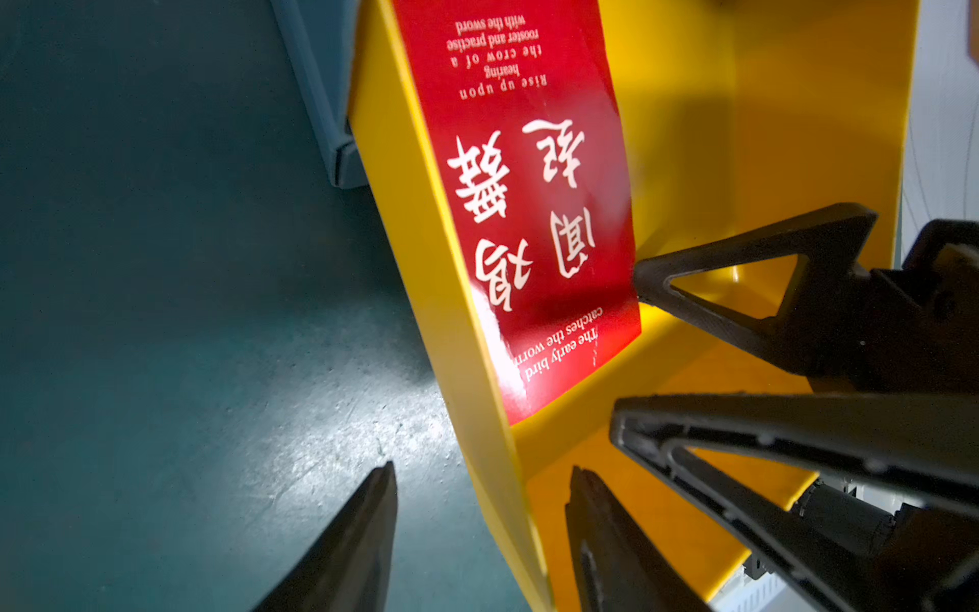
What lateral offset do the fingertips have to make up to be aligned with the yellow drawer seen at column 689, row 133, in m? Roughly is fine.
The side offset from the fingertips to the yellow drawer seen at column 689, row 133 works out to 0.10 m to the right.
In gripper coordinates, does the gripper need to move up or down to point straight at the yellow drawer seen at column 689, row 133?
For pointing at the yellow drawer seen at column 689, row 133, the required vertical shift in the gripper's own frame is up.
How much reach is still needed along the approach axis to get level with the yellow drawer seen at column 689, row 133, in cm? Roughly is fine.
The yellow drawer seen at column 689, row 133 lies ahead of the gripper tips, along the gripper axis, by 11 cm.
